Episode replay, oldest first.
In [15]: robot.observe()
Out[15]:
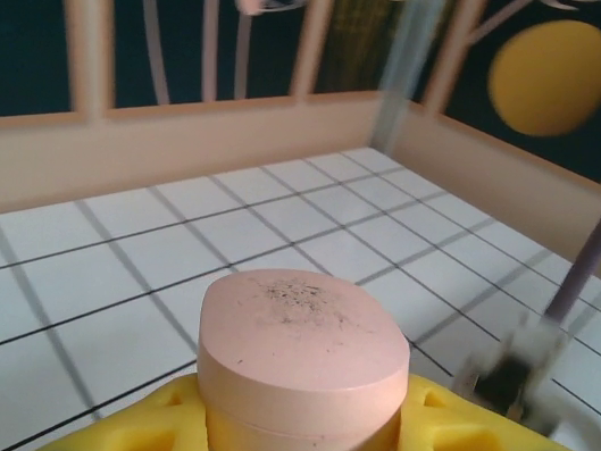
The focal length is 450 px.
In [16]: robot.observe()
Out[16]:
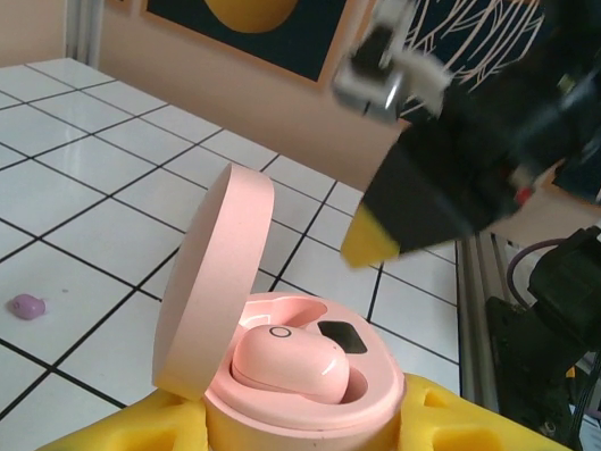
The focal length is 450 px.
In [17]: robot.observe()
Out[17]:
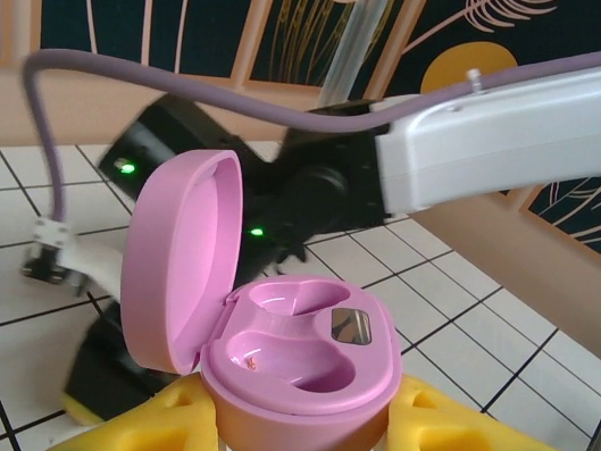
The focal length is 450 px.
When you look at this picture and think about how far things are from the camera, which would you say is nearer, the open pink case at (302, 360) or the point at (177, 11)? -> the open pink case at (302, 360)
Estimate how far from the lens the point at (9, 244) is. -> approx. 43.8 cm
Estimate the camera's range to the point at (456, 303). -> approx. 64.6 cm
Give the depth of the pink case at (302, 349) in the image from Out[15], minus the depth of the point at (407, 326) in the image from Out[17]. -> -48.7 cm
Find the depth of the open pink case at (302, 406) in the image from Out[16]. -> approx. 7.2 cm
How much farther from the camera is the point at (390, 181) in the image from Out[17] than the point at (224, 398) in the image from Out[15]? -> 17.5 cm
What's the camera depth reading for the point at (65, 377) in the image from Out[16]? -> approx. 29.2 cm
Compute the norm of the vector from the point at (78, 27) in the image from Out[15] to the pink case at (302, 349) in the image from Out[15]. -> approx. 52.6 cm
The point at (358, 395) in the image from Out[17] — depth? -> approx. 7.5 cm
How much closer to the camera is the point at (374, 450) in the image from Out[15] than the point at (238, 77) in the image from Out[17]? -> 72.0 cm
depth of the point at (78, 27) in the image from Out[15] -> approx. 48.1 cm
